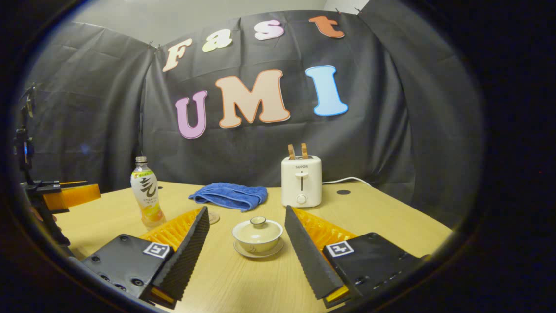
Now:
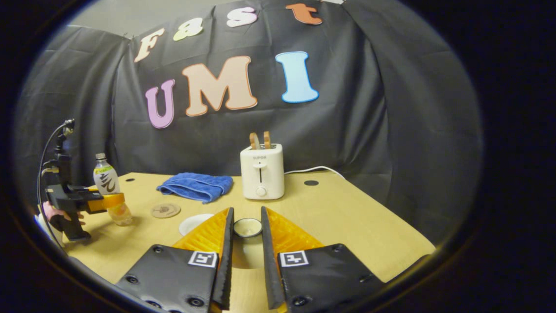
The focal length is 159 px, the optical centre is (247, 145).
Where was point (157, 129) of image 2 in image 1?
[187, 140]
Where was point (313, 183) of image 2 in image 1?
[345, 192]
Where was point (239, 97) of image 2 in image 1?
[272, 110]
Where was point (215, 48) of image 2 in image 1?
[247, 61]
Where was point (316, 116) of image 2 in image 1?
[347, 129]
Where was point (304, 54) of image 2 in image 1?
[332, 68]
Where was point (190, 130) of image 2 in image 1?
[223, 141]
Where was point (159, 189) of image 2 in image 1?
[192, 197]
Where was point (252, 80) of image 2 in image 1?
[285, 93]
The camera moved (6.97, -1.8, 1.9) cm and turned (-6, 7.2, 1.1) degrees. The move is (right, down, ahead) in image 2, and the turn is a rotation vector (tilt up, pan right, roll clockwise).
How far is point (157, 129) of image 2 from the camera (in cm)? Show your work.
Same point in image 1: (187, 140)
Lens distortion: too large to triangulate
Estimated depth: about 85.1 cm
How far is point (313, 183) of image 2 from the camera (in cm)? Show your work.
Same point in image 1: (345, 192)
Lens distortion: too large to triangulate
Estimated depth: about 56.8 cm
